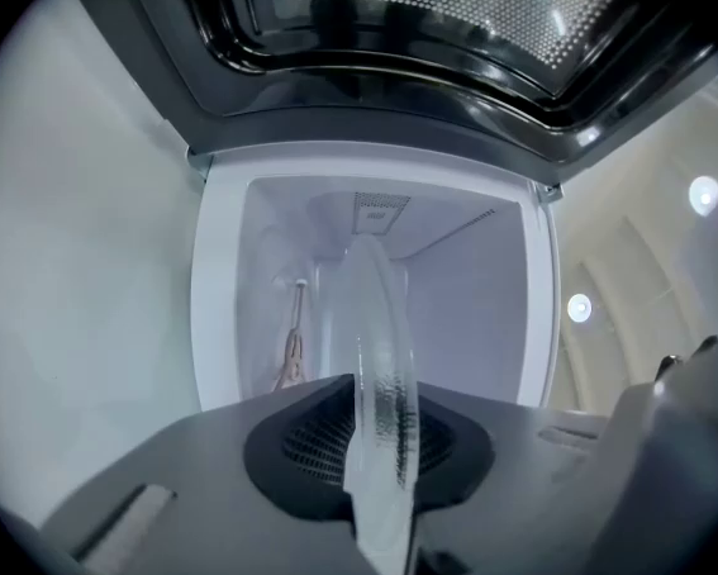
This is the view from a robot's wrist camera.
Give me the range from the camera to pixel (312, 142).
Roughly 8.9 centimetres.
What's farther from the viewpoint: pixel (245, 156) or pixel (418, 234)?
Pixel (418, 234).
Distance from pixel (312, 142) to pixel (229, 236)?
Roughly 6.7 centimetres.
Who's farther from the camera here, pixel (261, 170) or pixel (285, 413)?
Pixel (261, 170).
